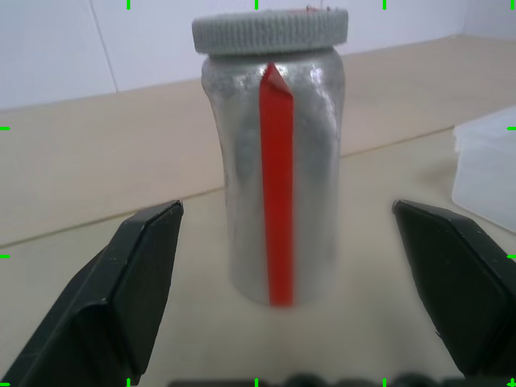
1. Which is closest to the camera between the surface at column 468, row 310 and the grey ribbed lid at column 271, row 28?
the surface at column 468, row 310
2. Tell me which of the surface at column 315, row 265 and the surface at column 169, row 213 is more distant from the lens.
the surface at column 315, row 265
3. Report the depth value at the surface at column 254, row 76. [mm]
96 mm
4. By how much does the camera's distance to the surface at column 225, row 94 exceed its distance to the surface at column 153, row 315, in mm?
29 mm
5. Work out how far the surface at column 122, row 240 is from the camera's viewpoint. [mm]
69 mm
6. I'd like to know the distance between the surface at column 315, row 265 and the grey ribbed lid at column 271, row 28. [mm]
96 mm
